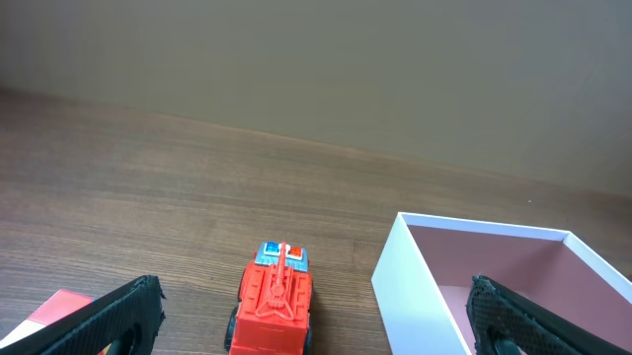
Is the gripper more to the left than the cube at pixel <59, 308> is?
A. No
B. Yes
A
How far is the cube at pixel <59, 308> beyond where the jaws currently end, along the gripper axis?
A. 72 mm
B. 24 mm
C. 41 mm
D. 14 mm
A
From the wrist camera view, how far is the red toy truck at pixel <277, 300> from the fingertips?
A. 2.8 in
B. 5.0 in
B
